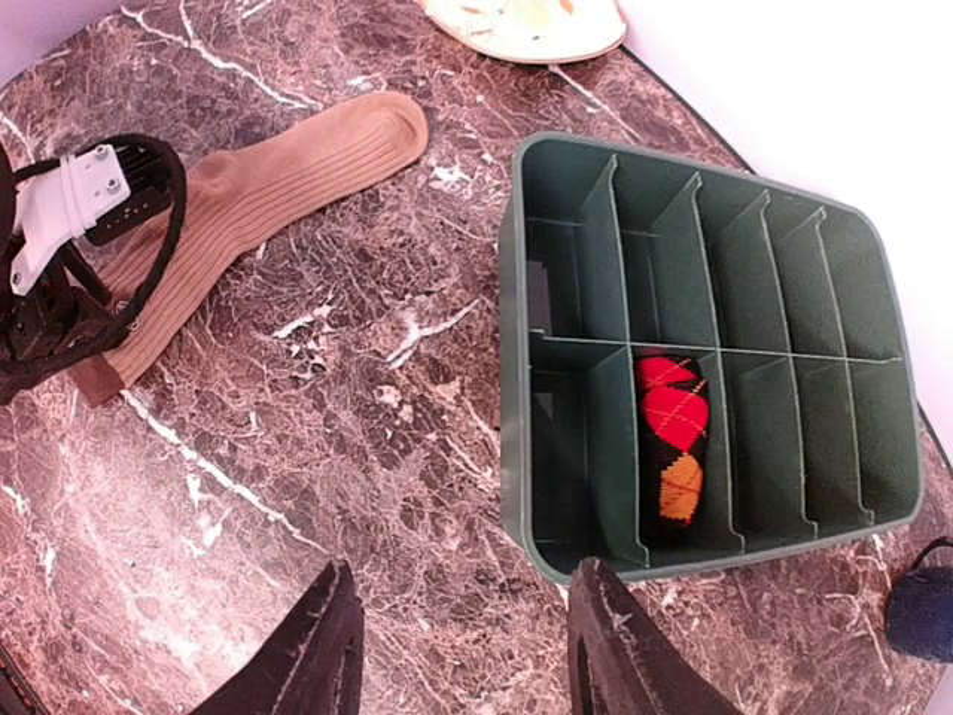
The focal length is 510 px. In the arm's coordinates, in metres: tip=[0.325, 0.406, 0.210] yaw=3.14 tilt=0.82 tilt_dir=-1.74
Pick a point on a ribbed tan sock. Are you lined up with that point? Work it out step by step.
Ribbed tan sock: at (249, 192)
Where the gripper would land if lowered straight down: (406, 568)
Offset right in the image ≈ -0.119 m
Offset up in the image ≈ 0.235 m
Image right, in the arm's axes = (cos(yaw), sin(yaw)) = (cos(3.14), sin(3.14)) = (-1.000, 0.002)
Image up, in the arm's axes = (-sin(yaw), cos(yaw)) = (-0.002, -1.000)
Move = offset right × image right + offset up × image up = -0.119 × (-1.000, 0.002) + 0.235 × (-0.002, -1.000) = (0.119, -0.235) m
Goal = tip + move = (0.325, 0.406) + (0.119, -0.235) = (0.444, 0.171) m
Distance to move = √(0.119² + (-0.235)²) = 0.263 m
Lined up (within 0.02 m)? 0.263 ≥ 0.02, so no
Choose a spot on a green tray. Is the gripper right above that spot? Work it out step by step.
Green tray: at (636, 252)
Where the gripper would land if lowered straight down: (406, 568)
Offset right in the image ≈ 0.153 m
Offset up in the image ≈ 0.205 m
Image right, in the arm's axes = (cos(yaw), sin(yaw)) = (cos(3.14), sin(3.14)) = (-1.000, 0.002)
Image up, in the arm's axes = (-sin(yaw), cos(yaw)) = (-0.002, -1.000)
Move = offset right × image right + offset up × image up = 0.153 × (-1.000, 0.002) + 0.205 × (-0.002, -1.000) = (-0.153, -0.205) m
Goal = tip + move = (0.325, 0.406) + (-0.153, -0.205) = (0.172, 0.201) m
Distance to move = √((-0.153)² + (-0.205)²) = 0.256 m
Lined up (within 0.02 m)? 0.256 ≥ 0.02, so no
